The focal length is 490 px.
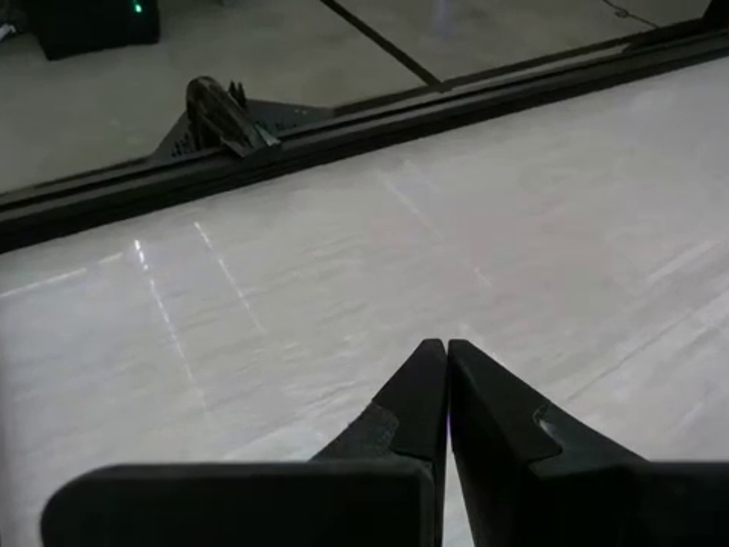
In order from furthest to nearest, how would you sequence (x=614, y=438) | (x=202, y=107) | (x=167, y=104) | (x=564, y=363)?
(x=167, y=104), (x=202, y=107), (x=564, y=363), (x=614, y=438)

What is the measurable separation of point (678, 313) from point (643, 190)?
0.345ft

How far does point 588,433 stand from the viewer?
0.207 ft

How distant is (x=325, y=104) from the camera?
1937 mm

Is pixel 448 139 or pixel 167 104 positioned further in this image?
pixel 167 104

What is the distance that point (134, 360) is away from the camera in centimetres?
22.0

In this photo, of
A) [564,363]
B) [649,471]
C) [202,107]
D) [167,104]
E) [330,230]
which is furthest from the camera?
[167,104]

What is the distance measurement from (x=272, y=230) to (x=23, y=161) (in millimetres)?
1738

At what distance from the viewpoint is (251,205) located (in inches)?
11.44

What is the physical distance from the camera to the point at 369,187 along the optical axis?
1.000ft

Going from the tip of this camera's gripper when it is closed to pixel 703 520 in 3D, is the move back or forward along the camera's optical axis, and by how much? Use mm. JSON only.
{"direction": "back", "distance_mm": 74}

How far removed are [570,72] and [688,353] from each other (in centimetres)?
27.0

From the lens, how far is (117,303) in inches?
9.49

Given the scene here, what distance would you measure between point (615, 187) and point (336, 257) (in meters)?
0.193

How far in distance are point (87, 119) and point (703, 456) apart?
2.069 m

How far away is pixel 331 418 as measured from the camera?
202mm

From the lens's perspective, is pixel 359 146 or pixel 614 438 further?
pixel 359 146

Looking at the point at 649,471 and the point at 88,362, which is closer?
the point at 649,471

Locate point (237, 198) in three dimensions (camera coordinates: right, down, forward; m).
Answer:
(-0.074, -0.044, 0.294)

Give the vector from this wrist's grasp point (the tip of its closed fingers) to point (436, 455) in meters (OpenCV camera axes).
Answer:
(-0.009, 0.002, -0.048)

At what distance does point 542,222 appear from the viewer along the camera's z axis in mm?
288

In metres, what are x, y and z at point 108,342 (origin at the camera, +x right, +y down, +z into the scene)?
(-0.113, 0.031, 0.226)

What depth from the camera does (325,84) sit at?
6.681 feet

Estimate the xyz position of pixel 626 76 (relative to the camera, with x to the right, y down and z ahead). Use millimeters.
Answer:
(228, -172, 412)

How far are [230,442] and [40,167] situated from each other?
1.772 metres

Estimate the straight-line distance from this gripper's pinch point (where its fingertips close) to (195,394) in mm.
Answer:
137

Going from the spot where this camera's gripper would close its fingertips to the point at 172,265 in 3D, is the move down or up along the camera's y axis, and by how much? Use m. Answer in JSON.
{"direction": "up", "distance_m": 0.024}
